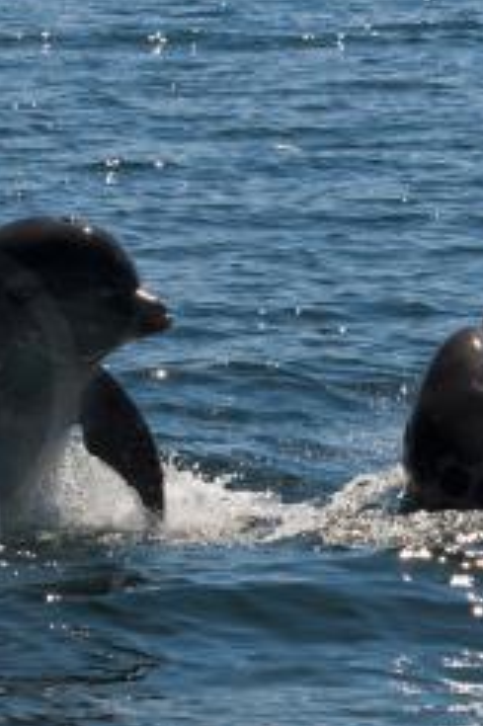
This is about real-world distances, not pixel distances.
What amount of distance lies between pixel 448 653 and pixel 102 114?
34402 millimetres

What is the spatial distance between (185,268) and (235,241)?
216 cm

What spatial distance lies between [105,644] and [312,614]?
4.23 feet

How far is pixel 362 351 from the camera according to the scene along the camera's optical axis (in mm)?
26081

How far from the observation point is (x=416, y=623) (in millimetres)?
16318

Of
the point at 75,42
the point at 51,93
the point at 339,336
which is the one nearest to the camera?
the point at 339,336

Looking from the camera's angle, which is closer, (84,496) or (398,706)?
(398,706)

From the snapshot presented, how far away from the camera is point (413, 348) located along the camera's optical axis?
2626cm

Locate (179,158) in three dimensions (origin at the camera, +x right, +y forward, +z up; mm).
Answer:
(-838, 42354, 2751)

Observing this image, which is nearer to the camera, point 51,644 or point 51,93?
point 51,644

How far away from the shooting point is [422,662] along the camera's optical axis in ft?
51.2

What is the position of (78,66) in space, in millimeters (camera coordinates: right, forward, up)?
(-3130, 60361, 5685)

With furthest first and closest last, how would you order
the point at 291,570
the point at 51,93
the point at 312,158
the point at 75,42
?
the point at 75,42, the point at 51,93, the point at 312,158, the point at 291,570

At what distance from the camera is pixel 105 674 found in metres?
15.2

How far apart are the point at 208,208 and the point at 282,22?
1517 inches

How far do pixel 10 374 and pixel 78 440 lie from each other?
4.05 ft

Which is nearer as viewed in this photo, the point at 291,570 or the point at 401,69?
the point at 291,570

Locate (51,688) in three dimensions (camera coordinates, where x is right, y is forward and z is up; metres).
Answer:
(-0.89, 14.87, -1.53)

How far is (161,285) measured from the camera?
98.3 ft

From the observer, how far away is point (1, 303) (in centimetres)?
1795

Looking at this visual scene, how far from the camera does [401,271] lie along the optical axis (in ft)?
102

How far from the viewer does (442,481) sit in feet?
60.8

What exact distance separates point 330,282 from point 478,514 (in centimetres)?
1197
